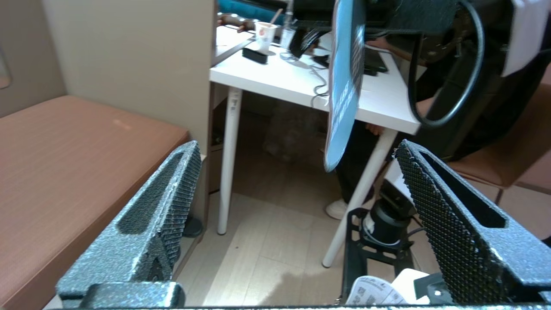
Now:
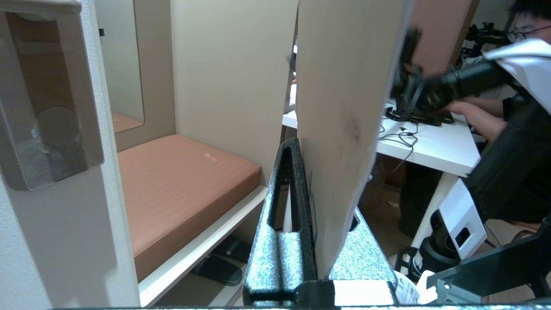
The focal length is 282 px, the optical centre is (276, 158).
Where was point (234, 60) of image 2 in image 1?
out of view
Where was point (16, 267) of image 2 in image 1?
out of view
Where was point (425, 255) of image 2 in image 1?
[376, 219]
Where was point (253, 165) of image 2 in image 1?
[179, 131]
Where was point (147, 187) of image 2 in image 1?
[34, 178]
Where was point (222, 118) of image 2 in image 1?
[130, 73]
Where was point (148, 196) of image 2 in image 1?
[36, 190]
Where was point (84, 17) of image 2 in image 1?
out of view
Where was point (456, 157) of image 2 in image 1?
[400, 112]
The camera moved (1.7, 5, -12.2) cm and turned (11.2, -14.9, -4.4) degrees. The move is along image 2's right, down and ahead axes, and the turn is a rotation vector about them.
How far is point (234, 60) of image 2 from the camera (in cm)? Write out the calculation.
Match in image 1: out of view, so can't triangulate
Depth by eye ≈ 94.4 cm
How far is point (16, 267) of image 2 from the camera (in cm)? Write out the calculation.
Match in image 1: out of view, so can't triangulate
Depth by eye ≈ 26.3 cm
